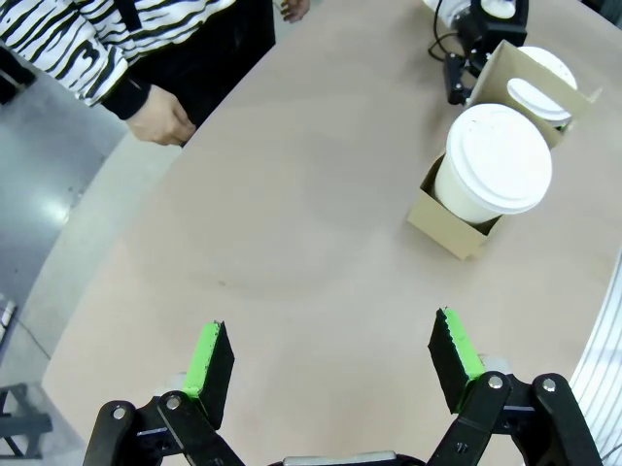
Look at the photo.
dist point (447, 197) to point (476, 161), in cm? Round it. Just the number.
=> 7
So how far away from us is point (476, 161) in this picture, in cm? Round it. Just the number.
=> 25
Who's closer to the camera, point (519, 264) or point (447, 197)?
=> point (447, 197)
